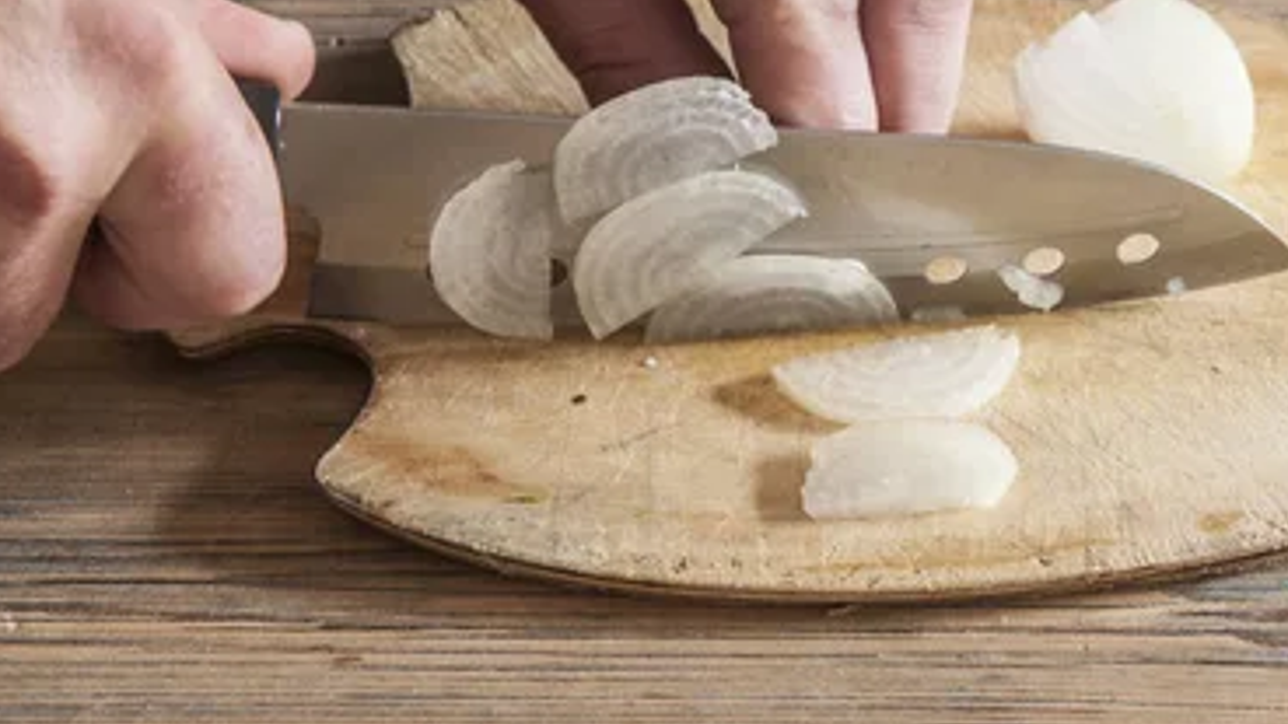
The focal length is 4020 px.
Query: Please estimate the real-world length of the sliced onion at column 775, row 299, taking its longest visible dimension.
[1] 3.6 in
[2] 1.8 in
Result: [2]
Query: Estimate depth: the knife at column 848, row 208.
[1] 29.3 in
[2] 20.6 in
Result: [1]
